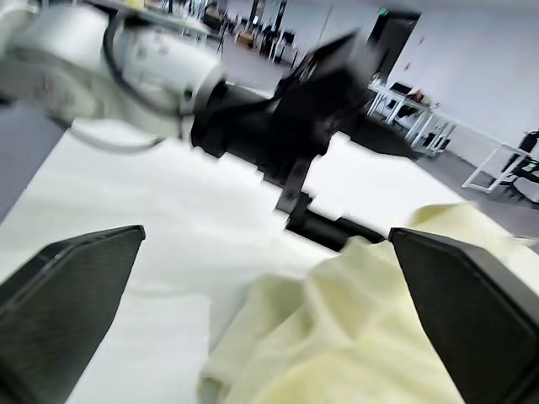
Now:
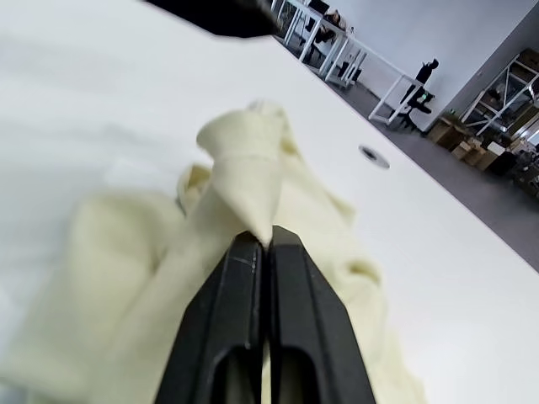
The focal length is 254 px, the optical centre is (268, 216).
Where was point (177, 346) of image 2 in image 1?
on the gripper
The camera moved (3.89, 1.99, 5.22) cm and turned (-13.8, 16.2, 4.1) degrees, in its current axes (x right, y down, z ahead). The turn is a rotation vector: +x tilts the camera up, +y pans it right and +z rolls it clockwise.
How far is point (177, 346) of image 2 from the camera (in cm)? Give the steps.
Same point in image 1: it moves with the camera, so can't triangulate
Depth ≈ 5.5 cm
